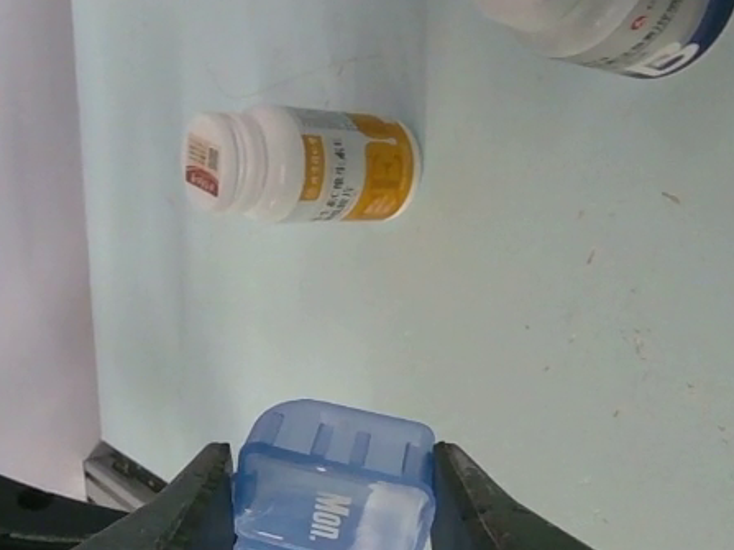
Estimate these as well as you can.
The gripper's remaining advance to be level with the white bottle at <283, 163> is 6.6 inches.
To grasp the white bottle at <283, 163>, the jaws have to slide left.
